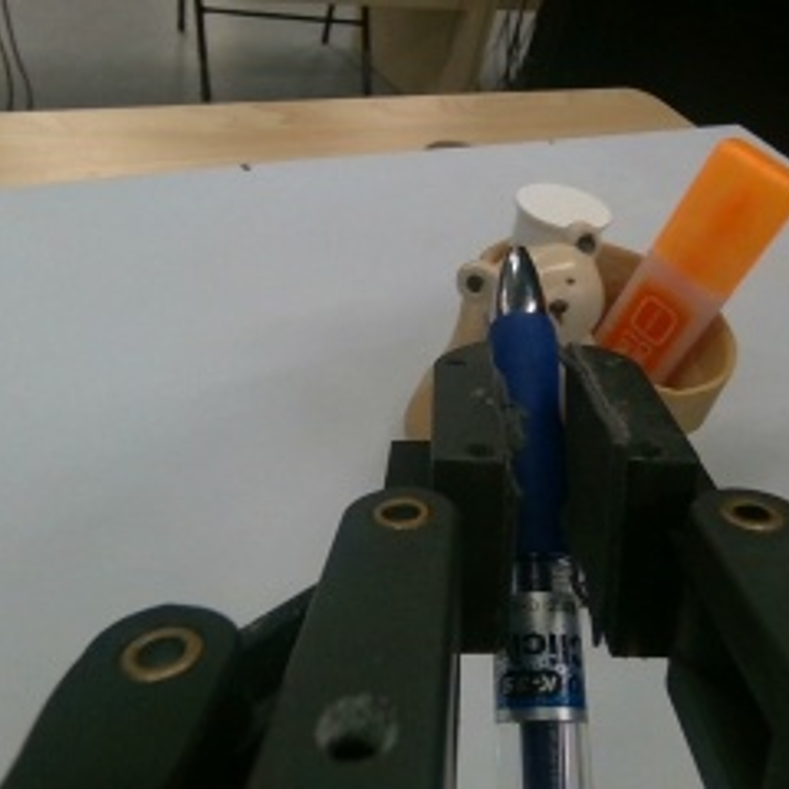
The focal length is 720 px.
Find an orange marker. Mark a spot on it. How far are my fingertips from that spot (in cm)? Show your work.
Where the fingertips would meet: at (520, 407), depth ~ 11.2 cm
Orange marker: at (744, 195), depth ~ 18.4 cm
Forward = object depth - fingertip depth = 18.4 - 11.2 = 7.2 cm
Right of the fingertips ~ 6.5 cm
Down from the fingertips ~ -5.4 cm
Distance = sqrt(forward**2 + right**2 + down**2) = sqrt(7.2**2 + 6.5**2 + (-5.4)**2) = 11.1 cm
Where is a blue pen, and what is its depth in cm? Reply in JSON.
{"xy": [540, 698], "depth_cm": 7.9}
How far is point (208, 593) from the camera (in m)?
0.197
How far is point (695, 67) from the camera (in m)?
1.139
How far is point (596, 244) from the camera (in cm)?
17.2
